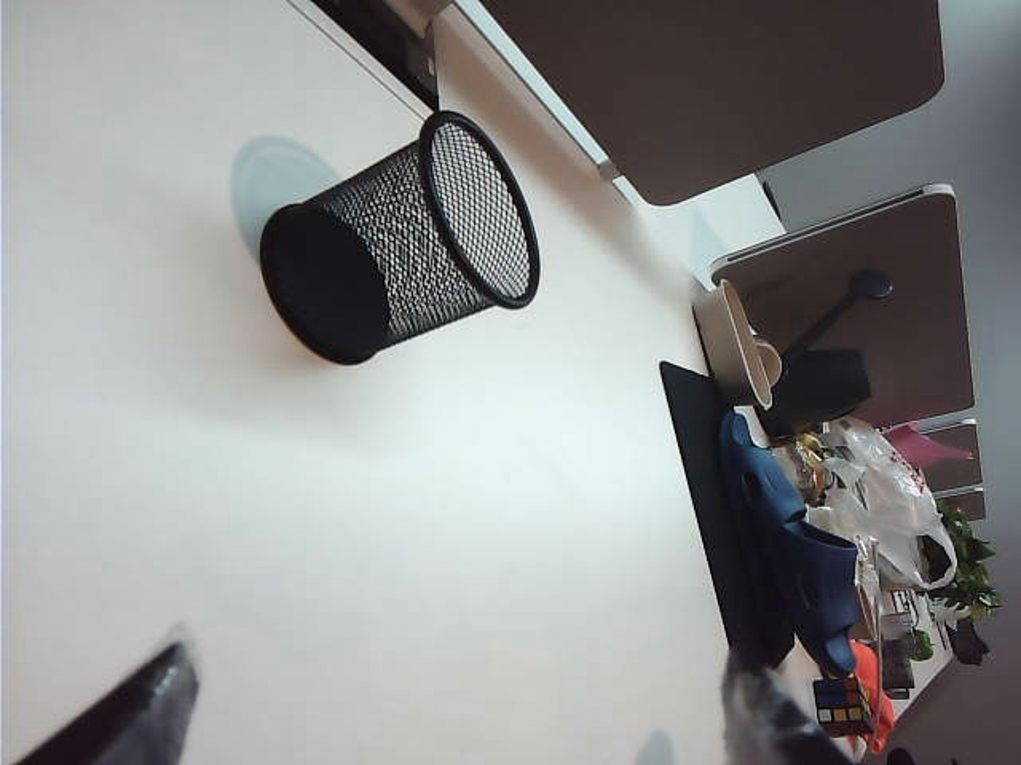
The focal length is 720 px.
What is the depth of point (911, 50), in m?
0.668
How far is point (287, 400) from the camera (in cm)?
31.9
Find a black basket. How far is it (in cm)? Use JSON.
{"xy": [420, 243], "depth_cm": 29.5}
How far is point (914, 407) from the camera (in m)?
1.763
